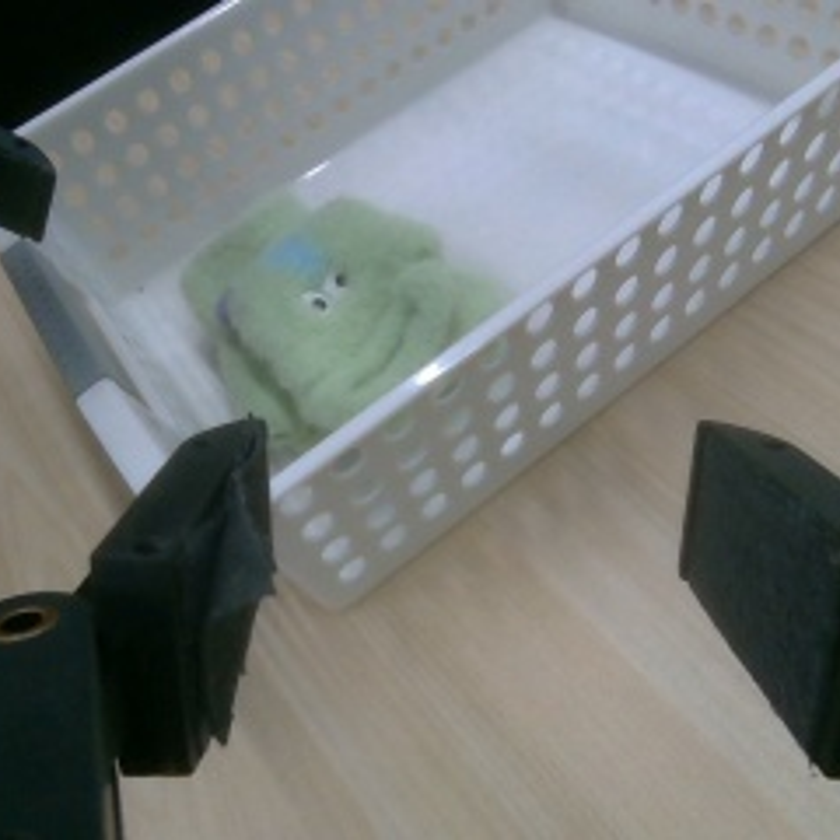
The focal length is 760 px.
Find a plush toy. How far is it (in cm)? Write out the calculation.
Location: (330, 295)
Endpoints: (222, 378), (422, 224)
Apparent size = √((422 − 222)² + (378 − 224)²) = 252 px
Physical size ≈ 8.8 cm
Distance = focal length × physical size ÷ apparent size = 760 × 8.8 ÷ 252 = 26.5 cm
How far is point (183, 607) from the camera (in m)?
0.067
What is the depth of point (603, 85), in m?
0.338
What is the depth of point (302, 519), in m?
0.183
